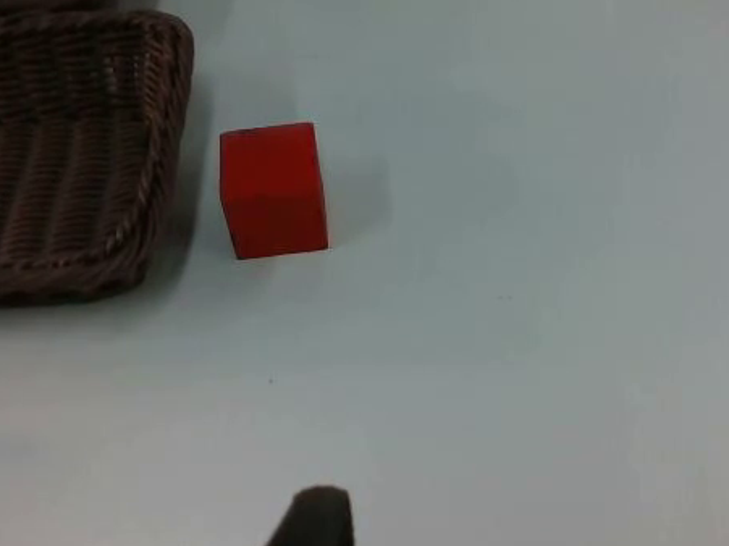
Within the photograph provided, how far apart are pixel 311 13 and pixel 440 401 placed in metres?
0.315

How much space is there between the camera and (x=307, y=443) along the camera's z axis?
44.6 centimetres

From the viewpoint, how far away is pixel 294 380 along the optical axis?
469mm

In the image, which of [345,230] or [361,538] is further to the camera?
[345,230]

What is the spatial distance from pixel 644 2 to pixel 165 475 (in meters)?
0.425

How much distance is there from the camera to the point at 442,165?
555 millimetres

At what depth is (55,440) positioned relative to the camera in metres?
0.459

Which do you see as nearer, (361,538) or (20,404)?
(361,538)

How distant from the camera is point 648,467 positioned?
424mm

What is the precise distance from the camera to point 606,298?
1.591ft

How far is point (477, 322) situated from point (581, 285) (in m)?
0.057

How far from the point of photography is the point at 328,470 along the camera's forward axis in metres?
0.436

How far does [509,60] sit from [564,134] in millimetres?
74

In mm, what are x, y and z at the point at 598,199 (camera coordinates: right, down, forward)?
(126, -40, 528)

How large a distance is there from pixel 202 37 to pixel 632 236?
311mm

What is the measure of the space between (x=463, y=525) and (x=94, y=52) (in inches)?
13.22

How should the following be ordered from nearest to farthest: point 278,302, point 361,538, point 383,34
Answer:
point 361,538
point 278,302
point 383,34

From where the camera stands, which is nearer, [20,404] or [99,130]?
[20,404]

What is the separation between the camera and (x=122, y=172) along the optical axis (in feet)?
1.812

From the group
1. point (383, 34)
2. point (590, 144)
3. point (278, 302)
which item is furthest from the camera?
point (383, 34)

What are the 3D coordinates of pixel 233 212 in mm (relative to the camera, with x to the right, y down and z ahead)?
(-65, -30, 491)

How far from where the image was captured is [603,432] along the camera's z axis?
437 mm

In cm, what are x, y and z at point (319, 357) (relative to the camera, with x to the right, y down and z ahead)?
(-2.2, 4.1, 47.6)
